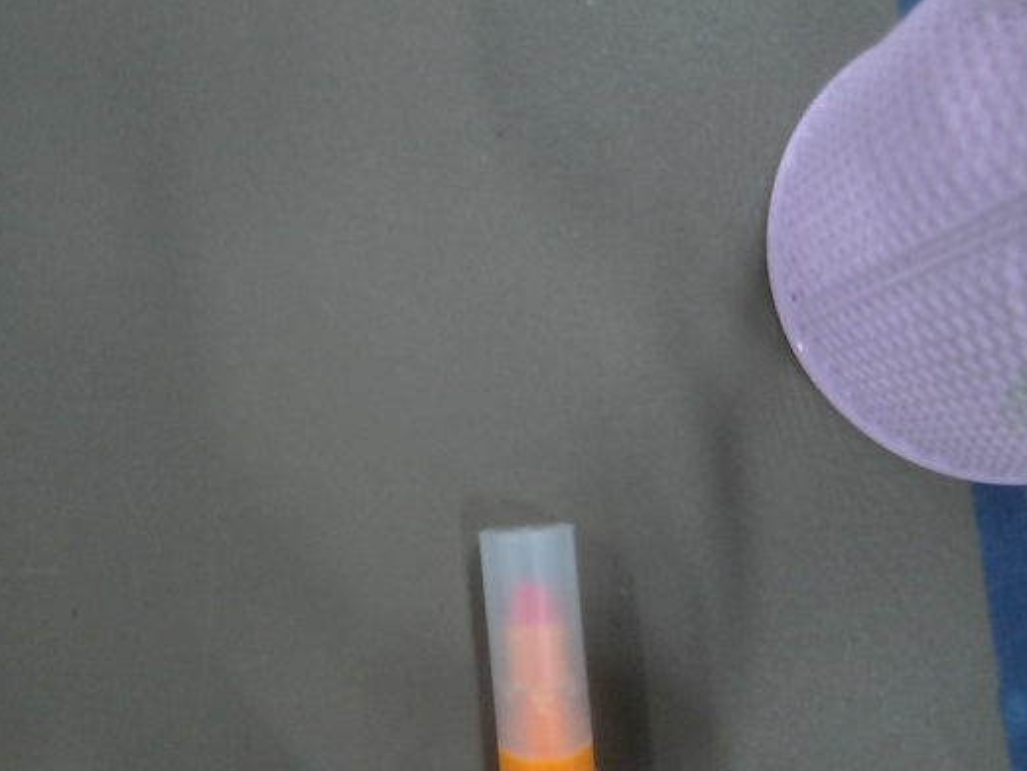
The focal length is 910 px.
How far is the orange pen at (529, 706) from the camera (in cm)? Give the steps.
Physical size ≈ 1.5 cm
Opposite edges: (495, 710), (587, 701)
Size in pixels = √((587 - 495)² + (710 - 701)²) = 92 px
Distance from the camera = focal length · physical size / size in pixels = 910 · 1.5 / 92 = 14.8 cm
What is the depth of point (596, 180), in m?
0.16
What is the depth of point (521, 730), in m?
0.15
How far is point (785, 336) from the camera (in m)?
0.16
